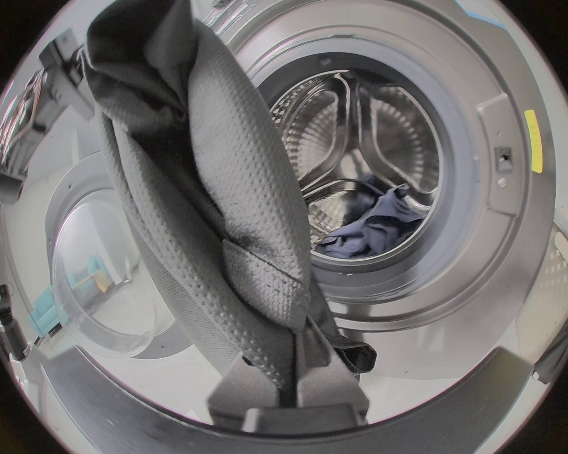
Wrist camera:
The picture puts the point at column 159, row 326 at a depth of 0.228 m.
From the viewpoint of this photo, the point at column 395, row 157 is 0.313 m away.
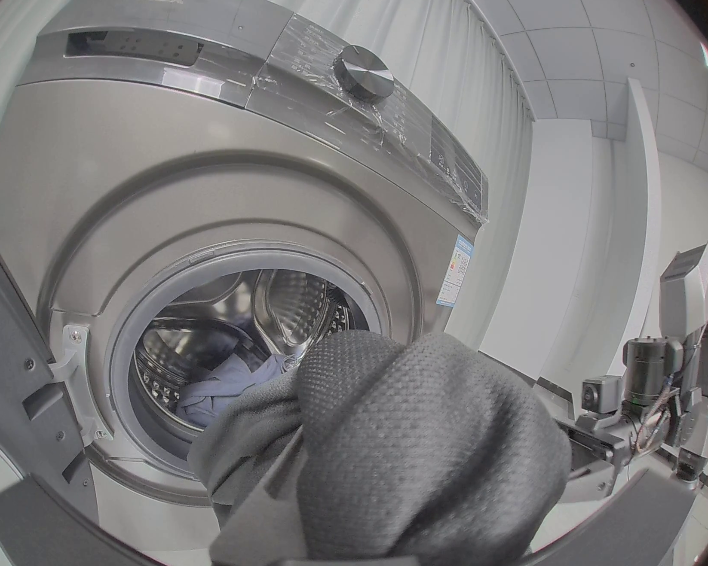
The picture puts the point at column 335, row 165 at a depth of 0.181 m.
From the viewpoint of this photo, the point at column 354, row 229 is 0.221 m away.
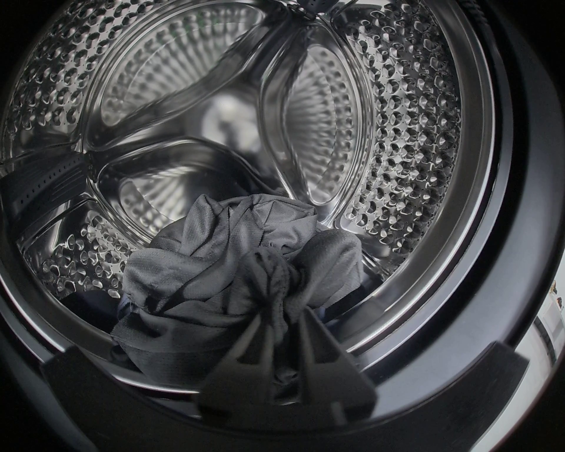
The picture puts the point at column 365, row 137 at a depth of 0.237 m.
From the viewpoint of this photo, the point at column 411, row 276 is 0.087 m away.
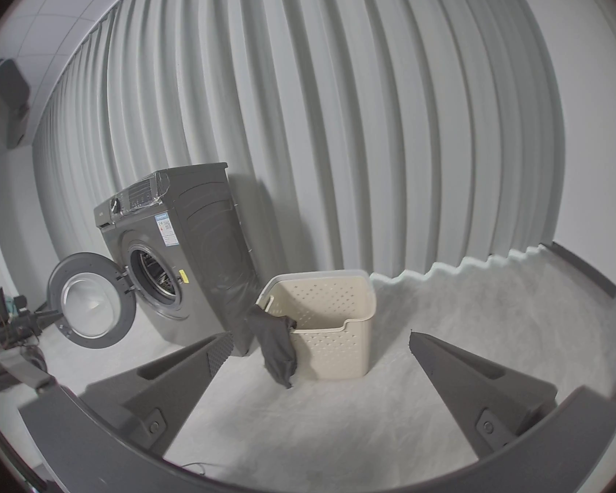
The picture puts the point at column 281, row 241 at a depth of 1.076 m.
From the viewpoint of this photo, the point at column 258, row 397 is 0.621 m away.
